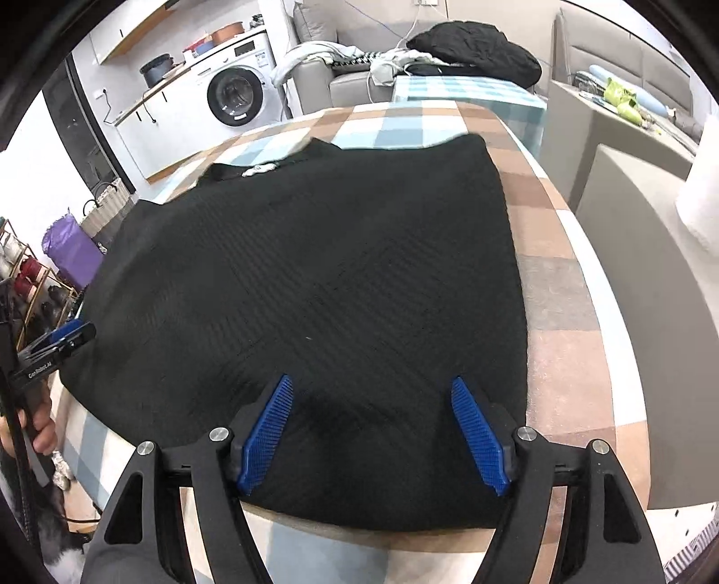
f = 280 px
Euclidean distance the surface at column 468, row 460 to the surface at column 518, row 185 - 255 mm
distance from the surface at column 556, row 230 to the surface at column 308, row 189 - 241 mm
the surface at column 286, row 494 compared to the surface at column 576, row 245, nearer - The surface at column 286, row 494
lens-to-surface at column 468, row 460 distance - 112 mm
